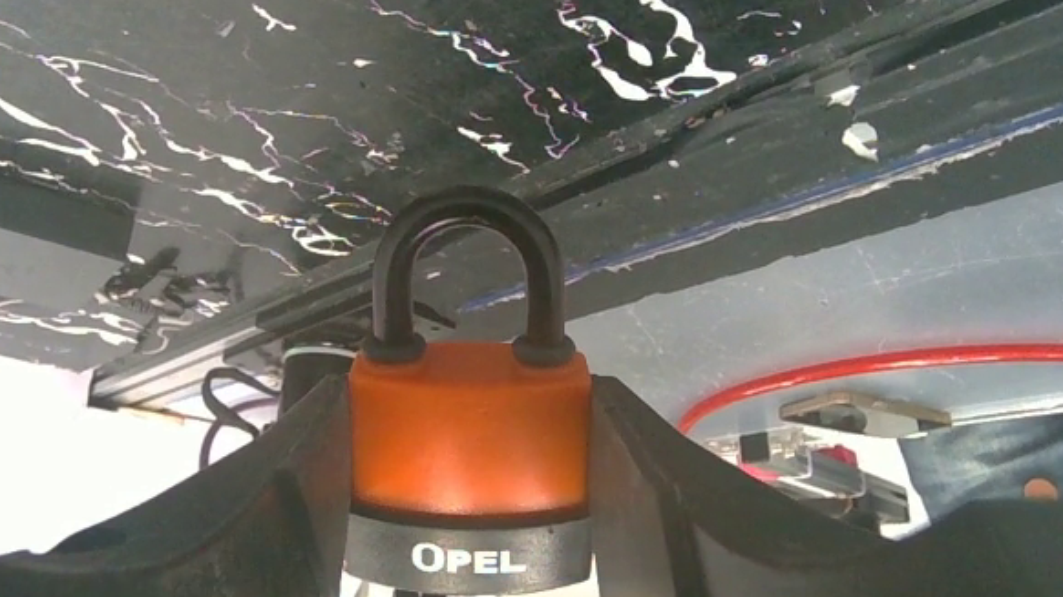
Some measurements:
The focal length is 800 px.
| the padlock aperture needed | 0.042 meters |
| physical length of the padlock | 0.070 meters |
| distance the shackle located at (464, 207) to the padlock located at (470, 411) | 0.034 meters |
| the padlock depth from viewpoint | 0.133 meters |
